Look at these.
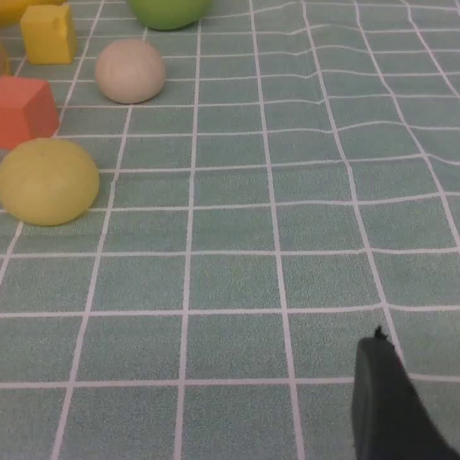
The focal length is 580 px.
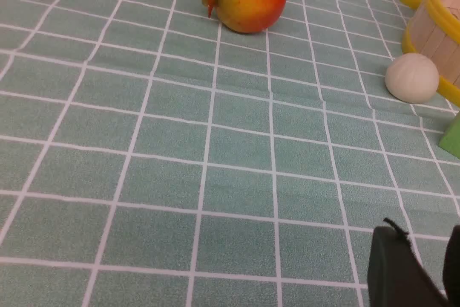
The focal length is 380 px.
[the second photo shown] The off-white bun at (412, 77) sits 36 cm from the camera.
